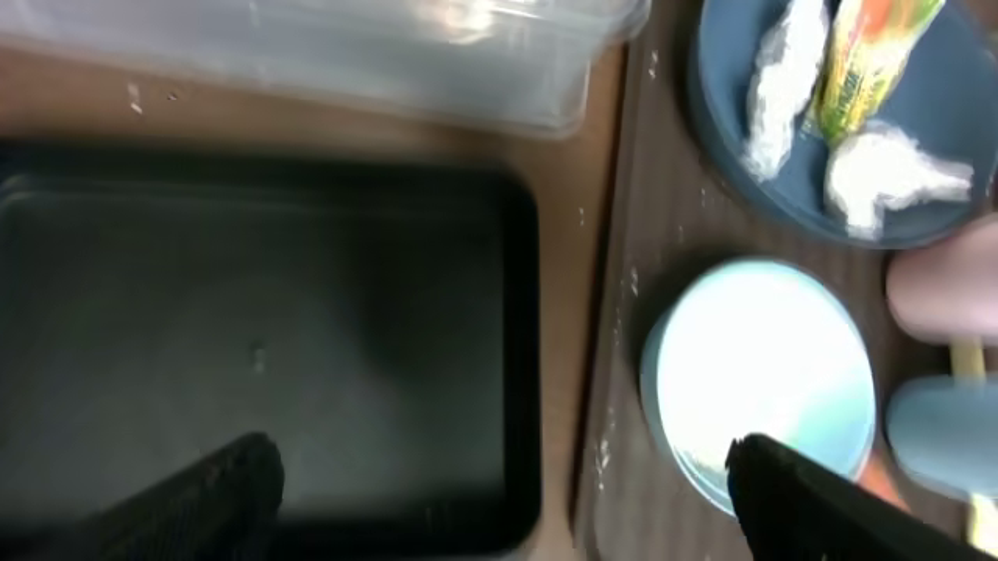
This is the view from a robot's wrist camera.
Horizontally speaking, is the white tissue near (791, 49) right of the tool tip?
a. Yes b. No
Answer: a. Yes
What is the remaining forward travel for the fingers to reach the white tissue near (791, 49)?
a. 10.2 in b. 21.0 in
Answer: a. 10.2 in
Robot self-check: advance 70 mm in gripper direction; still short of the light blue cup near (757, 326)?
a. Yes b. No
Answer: a. Yes
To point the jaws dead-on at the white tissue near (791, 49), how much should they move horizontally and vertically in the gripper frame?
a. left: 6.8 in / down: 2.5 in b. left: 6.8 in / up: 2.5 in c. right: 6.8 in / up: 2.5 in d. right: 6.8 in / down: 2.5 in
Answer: c. right: 6.8 in / up: 2.5 in
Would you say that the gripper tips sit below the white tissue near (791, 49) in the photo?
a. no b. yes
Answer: b. yes
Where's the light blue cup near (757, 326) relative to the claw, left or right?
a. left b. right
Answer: b. right
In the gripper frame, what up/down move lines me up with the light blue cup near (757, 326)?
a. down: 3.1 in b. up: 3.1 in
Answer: a. down: 3.1 in
